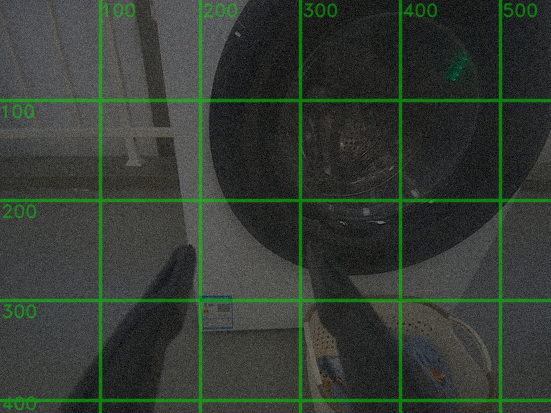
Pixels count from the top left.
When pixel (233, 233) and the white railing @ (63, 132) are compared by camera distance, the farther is the white railing @ (63, 132).
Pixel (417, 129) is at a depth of 456 mm.
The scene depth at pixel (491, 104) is 388 mm.
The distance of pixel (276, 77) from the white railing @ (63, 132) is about 1064 mm.
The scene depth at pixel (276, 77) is 352 mm.
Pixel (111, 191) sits 1129 mm from the camera.
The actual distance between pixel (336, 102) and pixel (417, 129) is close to 142 mm.
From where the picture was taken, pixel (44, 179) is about 1069 mm away.
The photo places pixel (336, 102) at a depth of 419 mm.
